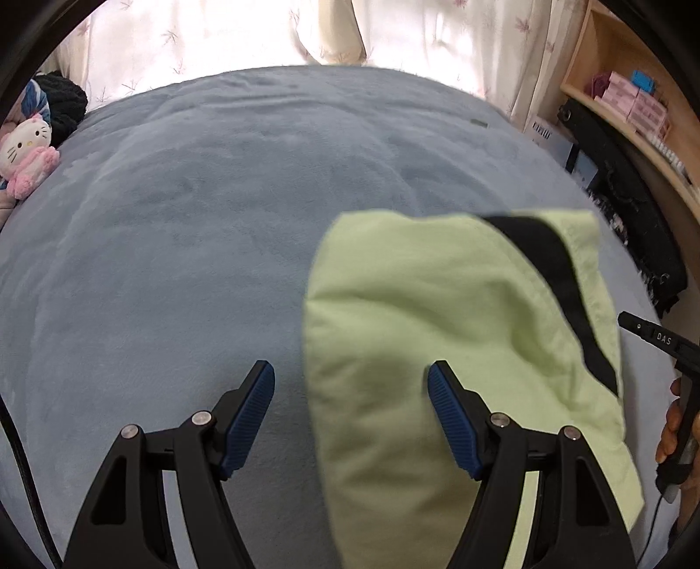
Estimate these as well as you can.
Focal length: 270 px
how far is the surface at (232, 432) from the surface at (358, 152) in real life
In centimetres, please. Use a full sentence.
Answer:
The estimated distance from the surface at (232, 432) to the surface at (358, 152) is 31.6 cm.
Does the photo show a grey-blue bed cover? Reply YES or NO.
Answer:
YES
